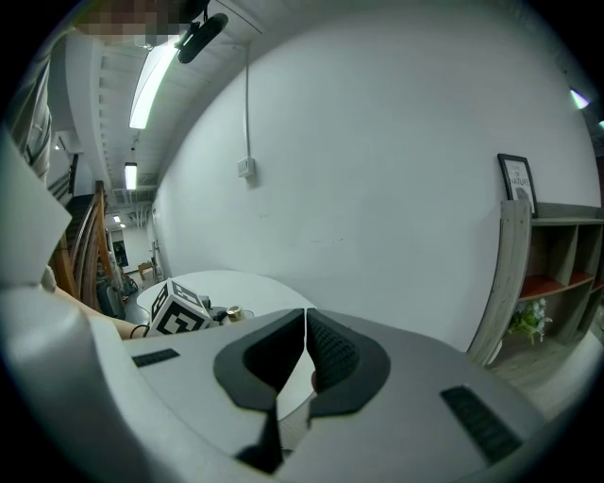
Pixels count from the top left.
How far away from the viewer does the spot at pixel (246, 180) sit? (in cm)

Around 70.3 cm

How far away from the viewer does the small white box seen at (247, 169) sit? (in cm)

Around 62.6 cm

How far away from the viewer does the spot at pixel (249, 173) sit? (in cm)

Around 64.3 cm

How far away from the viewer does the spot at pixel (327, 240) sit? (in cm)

Around 54.1 cm

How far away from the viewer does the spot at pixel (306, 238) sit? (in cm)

Around 58.6 cm

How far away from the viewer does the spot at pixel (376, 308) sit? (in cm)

Around 49.0 cm

